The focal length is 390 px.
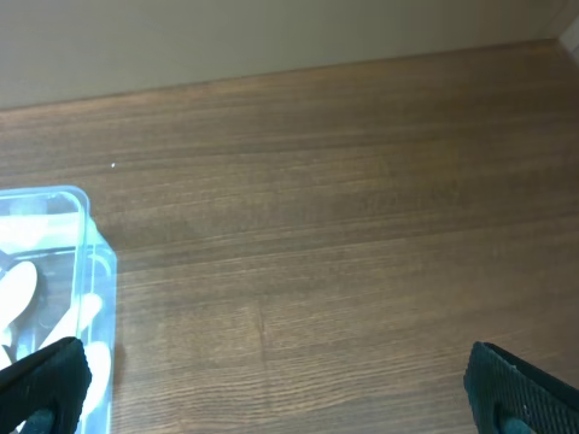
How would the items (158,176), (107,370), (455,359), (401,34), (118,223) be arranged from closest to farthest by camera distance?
(107,370), (455,359), (118,223), (158,176), (401,34)

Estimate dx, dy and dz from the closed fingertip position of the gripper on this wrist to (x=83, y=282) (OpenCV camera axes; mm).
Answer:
(-143, 12, 178)

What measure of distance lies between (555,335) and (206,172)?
37.7cm

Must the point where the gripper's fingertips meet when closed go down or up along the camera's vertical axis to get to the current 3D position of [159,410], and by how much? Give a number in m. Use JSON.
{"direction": "down", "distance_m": 0.125}

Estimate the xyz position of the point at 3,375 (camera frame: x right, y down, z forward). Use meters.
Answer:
(-0.053, 0.029, 0.069)

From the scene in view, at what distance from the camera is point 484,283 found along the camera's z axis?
1.268ft

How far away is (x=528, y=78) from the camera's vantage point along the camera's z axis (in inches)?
20.55

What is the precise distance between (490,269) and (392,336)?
126mm

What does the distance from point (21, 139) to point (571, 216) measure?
61.6 cm

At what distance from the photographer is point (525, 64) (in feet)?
1.756

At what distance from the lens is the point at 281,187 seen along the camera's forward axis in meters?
0.424

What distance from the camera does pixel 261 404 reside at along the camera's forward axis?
0.325 m

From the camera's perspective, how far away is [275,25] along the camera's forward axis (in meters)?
0.436

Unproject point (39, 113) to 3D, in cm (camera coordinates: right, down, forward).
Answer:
(-29.7, -12.2, 45.0)

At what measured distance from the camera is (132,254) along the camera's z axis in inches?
14.88

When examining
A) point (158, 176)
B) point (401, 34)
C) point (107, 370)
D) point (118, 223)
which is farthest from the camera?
point (401, 34)

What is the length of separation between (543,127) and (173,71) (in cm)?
45.4

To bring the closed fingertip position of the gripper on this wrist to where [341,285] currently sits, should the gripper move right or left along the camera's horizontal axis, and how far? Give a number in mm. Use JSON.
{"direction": "right", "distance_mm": 53}

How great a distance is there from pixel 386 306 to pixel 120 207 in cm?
28.5

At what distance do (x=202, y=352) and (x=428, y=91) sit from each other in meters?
0.410

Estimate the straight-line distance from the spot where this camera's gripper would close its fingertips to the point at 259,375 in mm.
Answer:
263

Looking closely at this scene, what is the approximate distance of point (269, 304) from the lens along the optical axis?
36.4 cm

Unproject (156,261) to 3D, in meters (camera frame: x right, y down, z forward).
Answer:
(-0.130, 0.043, 0.377)

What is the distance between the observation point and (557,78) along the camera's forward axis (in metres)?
0.525

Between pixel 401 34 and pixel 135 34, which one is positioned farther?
pixel 401 34

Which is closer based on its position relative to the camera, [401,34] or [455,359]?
[455,359]

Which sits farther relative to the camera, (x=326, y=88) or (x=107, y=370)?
(x=326, y=88)
